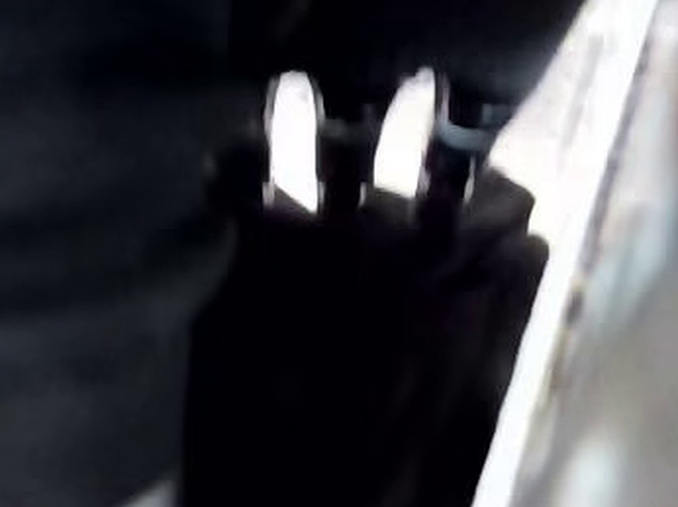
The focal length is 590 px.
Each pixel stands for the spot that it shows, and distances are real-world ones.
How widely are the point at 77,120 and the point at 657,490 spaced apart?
0.059 meters

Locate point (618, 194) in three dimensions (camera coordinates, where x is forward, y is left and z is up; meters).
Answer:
(0.069, -0.031, 0.006)

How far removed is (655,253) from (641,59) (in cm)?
2.8

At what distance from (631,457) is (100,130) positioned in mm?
55

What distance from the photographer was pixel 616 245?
2.60 inches

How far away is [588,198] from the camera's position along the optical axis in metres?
0.071

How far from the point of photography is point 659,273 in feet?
0.201

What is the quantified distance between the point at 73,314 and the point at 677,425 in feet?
0.179

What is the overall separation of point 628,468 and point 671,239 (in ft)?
0.078

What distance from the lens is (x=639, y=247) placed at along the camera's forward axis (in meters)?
0.064

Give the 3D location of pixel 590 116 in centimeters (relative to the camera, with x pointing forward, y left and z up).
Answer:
(7.7, -3.1, 1.6)

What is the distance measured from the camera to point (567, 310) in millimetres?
67

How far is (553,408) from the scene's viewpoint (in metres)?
0.063

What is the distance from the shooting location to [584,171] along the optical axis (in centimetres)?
7.3

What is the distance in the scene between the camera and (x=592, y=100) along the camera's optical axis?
78 mm

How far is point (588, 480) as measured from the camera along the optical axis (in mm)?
58

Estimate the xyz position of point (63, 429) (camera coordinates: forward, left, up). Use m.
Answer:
(0.045, 0.022, -0.014)
